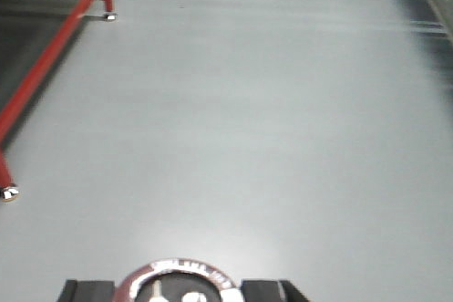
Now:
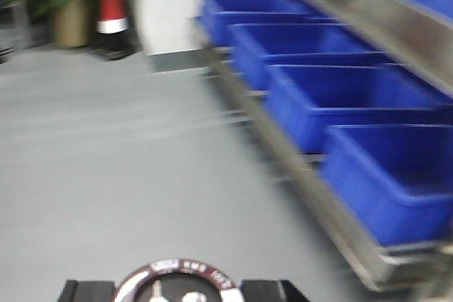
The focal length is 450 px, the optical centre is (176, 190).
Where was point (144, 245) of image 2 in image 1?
[186, 151]
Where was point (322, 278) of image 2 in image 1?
[351, 188]
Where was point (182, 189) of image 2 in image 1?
[223, 104]
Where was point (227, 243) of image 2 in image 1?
[264, 153]
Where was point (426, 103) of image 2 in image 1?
out of view
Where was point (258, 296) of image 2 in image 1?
on the gripper
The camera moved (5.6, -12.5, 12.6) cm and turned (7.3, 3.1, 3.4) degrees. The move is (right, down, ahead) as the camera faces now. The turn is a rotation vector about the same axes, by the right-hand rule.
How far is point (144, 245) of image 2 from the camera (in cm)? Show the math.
In image 1: (186, 151)
Lens distortion: small
With the camera's turn undone = (186, 151) rotated by (-7.3, -3.1, -3.4) degrees = (161, 209)
Parallax in y = 209 - 245 = -36 px
Pixels from centre = 209 - 190 = 19 px
Depth = (focal length · move down - pixels from centre · move ahead) / parallax = (450 · (-12.5) - 19 · 12.6) / (-36) = (-5625 - 239.4) / (-36) = -5864.4 / (-36) = 162.9 cm
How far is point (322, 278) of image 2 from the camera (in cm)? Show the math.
In image 1: (351, 188)
Lens distortion: small
With the camera's turn undone = (351, 188) rotated by (-7.3, -3.1, -3.4) degrees = (326, 236)
Parallax in y = 236 - 278 = -42 px
Pixels from centre = 236 - 190 = 46 px
Depth = (focal length · move down - pixels from centre · move ahead) / parallax = (450 · (-12.5) - 46 · 12.6) / (-42) = (-5625 - 579.6) / (-42) = -6204.6 / (-42) = 147.7 cm
